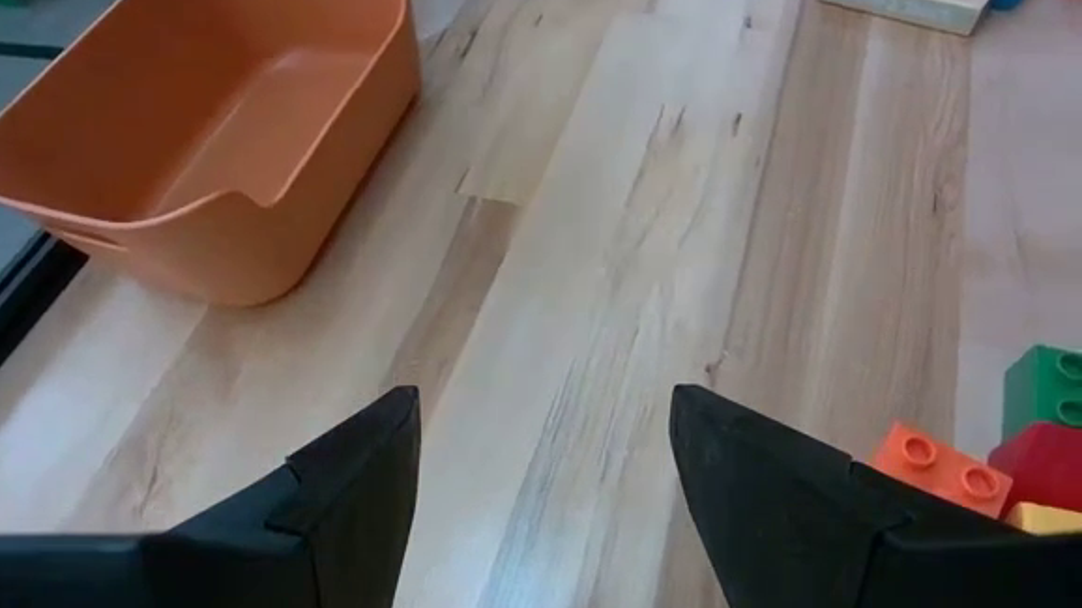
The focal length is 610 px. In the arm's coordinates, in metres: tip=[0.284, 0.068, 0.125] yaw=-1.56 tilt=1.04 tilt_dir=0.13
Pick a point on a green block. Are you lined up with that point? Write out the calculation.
Green block: pixel (1041, 380)
Spot straight below the gripper: (589, 583)
Offset right in the image ≈ 0.145 m
Offset up in the image ≈ 0.045 m
Image right, in the arm's axes = (cos(yaw), sin(yaw)) = (cos(-1.56), sin(-1.56)) = (0.011, -1.000)
Image up, in the arm's axes = (-sin(yaw), cos(yaw)) = (1.000, 0.011)
Move = offset right * image right + offset up * image up = 0.145 * (0.011, -1.000) + 0.045 * (1.000, 0.011) = (0.047, -0.145) m
Target = tip + move = (0.284, 0.068) + (0.047, -0.145) = (0.331, -0.077) m
Distance to move = sqrt(0.047^2 + (-0.145)^2) = 0.152 m
Lined up (within 0.02 m)? 0.152 >= 0.02, so no
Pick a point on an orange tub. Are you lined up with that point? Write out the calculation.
Orange tub: pixel (186, 144)
Spot straight below the gripper: (589, 583)
Offset right in the image ≈ -0.205 m
Offset up in the image ≈ 0.238 m
Image right, in the arm's axes = (cos(yaw), sin(yaw)) = (cos(-1.56), sin(-1.56)) = (0.011, -1.000)
Image up, in the arm's axes = (-sin(yaw), cos(yaw)) = (1.000, 0.011)
Move = offset right * image right + offset up * image up = -0.205 * (0.011, -1.000) + 0.238 * (1.000, 0.011) = (0.236, 0.208) m
Target = tip + move = (0.284, 0.068) + (0.236, 0.208) = (0.520, 0.276) m
Distance to move = sqrt(0.236^2 + 0.208^2) = 0.315 m
Lined up (within 0.02 m)? 0.315 >= 0.02, so no
